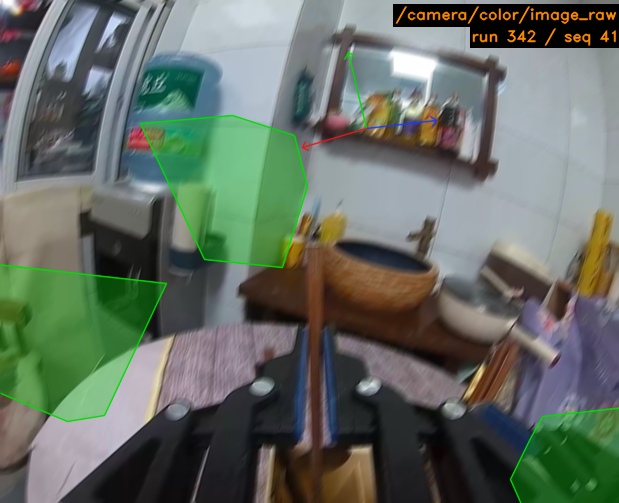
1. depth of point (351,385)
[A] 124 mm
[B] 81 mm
B
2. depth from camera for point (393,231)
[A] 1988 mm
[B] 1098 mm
B
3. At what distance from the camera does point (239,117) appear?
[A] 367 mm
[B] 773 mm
B
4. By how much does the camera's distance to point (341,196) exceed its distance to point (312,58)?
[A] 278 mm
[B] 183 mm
A
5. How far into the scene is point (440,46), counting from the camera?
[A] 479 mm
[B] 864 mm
B
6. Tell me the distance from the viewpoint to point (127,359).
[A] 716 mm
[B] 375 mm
B
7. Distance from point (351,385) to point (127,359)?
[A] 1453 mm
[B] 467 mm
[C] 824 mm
B
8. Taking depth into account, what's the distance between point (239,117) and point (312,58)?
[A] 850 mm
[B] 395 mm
B
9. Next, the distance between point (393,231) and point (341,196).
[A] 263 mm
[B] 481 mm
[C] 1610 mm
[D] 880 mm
A
